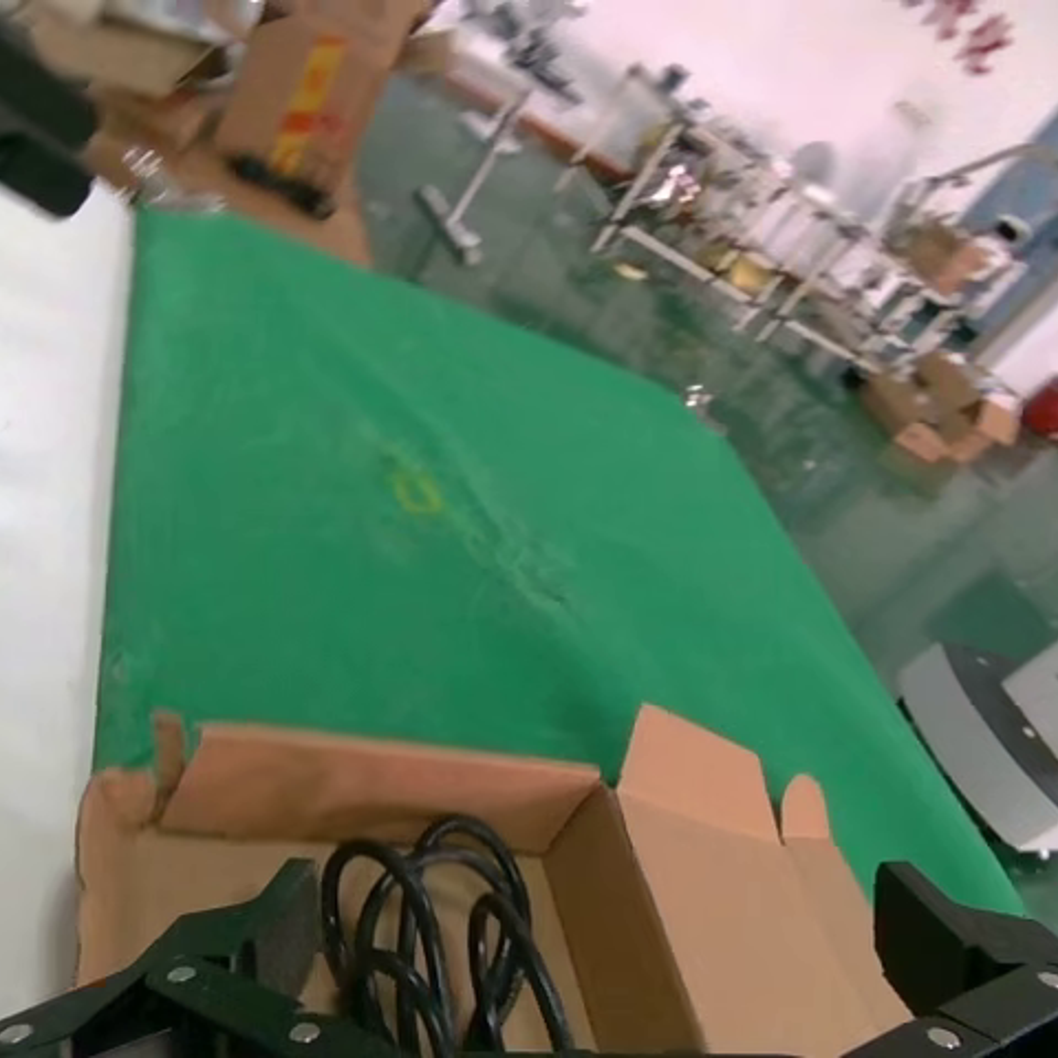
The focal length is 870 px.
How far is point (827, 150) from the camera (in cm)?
479.9
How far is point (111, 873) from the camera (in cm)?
26.5
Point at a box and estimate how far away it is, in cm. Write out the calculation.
Location: (316, 67)
Edge pixels: (250, 42), (376, 101)
Span in pixels = √((376 - 250)² + (101 - 42)²) = 139 px
Real span ≈ 22.0 cm
Distance from the camera = focal length · real span / span in pixels = 870 · 22.0 / 139 = 137.7 cm
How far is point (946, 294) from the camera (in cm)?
453.1
